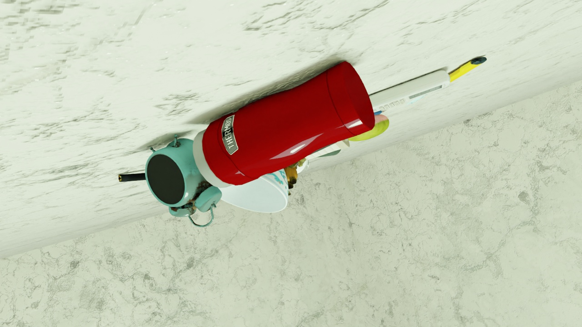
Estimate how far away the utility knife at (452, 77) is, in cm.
73.6
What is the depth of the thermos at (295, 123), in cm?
48.1
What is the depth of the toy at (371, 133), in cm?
91.5
